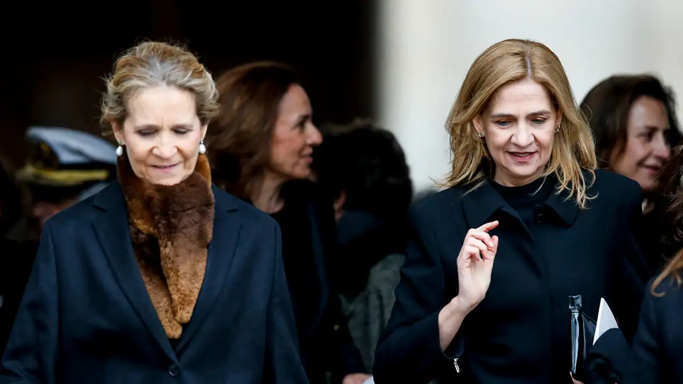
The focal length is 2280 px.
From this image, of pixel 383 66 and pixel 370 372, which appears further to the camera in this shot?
pixel 383 66

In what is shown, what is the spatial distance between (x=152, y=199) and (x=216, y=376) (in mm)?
551

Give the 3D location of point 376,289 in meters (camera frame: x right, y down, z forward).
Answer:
(0.13, 0.37, 8.70)

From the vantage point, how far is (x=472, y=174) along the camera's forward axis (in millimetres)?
6625

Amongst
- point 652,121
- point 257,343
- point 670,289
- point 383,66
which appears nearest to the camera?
point 670,289

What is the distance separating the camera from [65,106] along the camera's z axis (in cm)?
1411

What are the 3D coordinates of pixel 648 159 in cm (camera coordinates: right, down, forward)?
(117, -12, 868)

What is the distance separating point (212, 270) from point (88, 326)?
1.35 ft

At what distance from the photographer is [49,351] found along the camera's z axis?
20.3ft

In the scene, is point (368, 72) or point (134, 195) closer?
point (134, 195)

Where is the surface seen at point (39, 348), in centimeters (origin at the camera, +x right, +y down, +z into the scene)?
(-82, 42, 620)

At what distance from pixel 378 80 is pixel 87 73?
6.15 feet

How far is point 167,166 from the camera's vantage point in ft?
21.2

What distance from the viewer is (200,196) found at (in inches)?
260

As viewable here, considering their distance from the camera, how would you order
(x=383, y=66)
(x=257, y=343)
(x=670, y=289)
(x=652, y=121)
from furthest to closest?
(x=383, y=66), (x=652, y=121), (x=257, y=343), (x=670, y=289)

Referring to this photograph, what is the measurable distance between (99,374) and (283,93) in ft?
8.92

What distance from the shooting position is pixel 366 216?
29.4 ft

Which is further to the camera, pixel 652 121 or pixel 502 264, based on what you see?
pixel 652 121

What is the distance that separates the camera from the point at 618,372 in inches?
221

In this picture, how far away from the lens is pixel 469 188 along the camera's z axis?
6641mm

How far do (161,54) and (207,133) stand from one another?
7.20ft

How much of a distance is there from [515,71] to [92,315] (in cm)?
135

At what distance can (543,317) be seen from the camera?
6187mm
